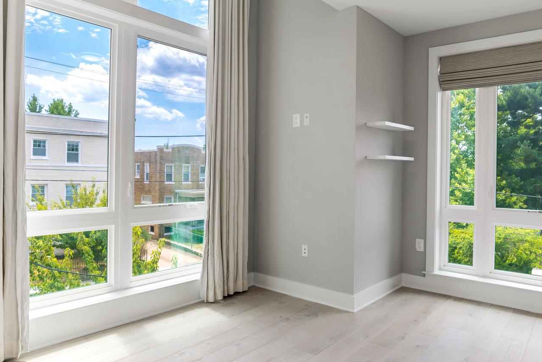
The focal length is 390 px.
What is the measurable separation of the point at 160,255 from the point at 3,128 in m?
1.53

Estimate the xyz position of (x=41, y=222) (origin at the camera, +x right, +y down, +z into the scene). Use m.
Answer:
(-1.46, 0.27, 2.75)

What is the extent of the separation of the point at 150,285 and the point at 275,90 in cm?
205

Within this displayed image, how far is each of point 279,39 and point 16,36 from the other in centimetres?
209

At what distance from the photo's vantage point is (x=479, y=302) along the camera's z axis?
130 inches

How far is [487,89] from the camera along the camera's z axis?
11.2 feet

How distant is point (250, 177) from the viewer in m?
4.00

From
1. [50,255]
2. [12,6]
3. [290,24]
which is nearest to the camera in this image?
[12,6]

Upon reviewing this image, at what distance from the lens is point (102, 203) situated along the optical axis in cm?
309

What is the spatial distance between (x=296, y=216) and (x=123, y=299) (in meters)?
1.53

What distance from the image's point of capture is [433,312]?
10.2 ft

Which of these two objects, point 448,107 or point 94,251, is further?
point 448,107

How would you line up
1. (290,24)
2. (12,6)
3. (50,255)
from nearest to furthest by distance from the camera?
(12,6) → (50,255) → (290,24)

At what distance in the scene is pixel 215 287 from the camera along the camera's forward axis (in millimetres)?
3498

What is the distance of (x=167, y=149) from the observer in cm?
345

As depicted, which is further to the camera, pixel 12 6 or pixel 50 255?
pixel 50 255

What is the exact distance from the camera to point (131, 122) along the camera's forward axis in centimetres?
319

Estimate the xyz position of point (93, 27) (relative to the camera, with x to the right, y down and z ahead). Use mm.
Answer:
(-1264, -1108, 3016)

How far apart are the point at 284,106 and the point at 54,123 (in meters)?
1.83

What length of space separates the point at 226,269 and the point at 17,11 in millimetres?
2369

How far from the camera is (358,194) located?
3.23 meters

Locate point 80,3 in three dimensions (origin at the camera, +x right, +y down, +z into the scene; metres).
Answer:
(-1.27, -1.21, 2.83)
